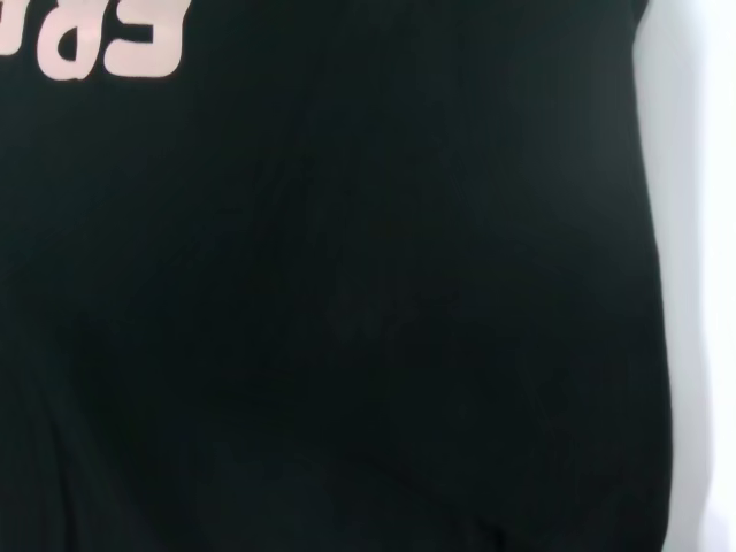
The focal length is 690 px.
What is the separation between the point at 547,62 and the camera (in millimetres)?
217

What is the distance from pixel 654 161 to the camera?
20.4 centimetres

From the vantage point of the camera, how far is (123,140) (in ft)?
0.87

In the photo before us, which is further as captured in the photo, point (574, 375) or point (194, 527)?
point (194, 527)

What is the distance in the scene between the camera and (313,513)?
214 mm

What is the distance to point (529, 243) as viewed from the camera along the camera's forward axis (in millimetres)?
208

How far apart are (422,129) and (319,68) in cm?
4.6

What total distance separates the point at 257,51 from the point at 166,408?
5.14 inches

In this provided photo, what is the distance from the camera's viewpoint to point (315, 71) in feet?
0.80

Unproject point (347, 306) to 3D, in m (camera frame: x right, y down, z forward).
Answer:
(-0.009, 0.009, 0.223)

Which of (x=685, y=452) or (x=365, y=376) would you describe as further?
(x=365, y=376)

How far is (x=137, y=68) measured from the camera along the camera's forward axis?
27.0 cm

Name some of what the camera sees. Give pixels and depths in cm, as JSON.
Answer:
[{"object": "narrow strip", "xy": [679, 230], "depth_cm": 19.8}, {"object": "shirt", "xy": [346, 289], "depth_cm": 22.5}]

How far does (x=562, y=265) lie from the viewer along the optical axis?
0.670 feet

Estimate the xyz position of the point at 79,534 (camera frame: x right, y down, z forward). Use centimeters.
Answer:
(-10.0, 8.7, 23.8)

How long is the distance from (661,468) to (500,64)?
0.13 metres
